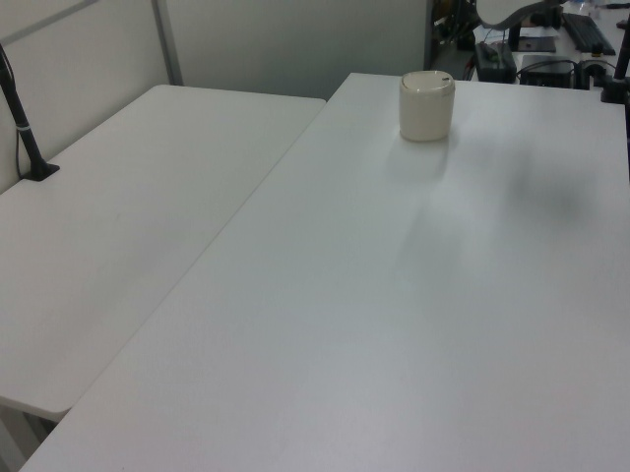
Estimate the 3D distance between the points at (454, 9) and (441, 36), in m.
0.080
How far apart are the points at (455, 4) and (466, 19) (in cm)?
3.9
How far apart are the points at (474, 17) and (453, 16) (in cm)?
4.6
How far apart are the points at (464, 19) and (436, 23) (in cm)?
6.3
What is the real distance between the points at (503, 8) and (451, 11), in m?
0.228
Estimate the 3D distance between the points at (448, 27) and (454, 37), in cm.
5.3
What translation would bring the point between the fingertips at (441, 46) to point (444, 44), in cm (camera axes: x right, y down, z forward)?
0.2, 0.3, -2.5
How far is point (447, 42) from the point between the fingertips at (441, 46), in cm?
3.2
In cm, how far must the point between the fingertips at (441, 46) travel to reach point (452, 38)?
4.5
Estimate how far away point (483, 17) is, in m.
1.114
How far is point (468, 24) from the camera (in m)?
1.323
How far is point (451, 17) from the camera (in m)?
1.293
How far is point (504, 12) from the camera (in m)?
1.079
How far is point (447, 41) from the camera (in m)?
1.379
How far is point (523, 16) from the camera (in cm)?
107.4
